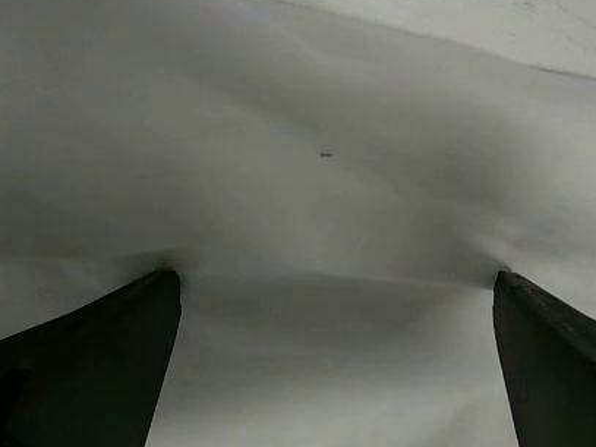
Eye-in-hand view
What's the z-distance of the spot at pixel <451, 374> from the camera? I'd estimate 19.1 cm.
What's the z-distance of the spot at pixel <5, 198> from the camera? I'd estimate 13.3 cm.
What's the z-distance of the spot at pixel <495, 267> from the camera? I'd estimate 17.3 cm.
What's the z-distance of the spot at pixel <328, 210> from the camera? I'd estimate 15.3 cm.
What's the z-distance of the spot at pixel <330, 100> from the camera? I'd estimate 13.9 cm.
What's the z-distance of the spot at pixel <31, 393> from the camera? I'd estimate 8.9 cm.
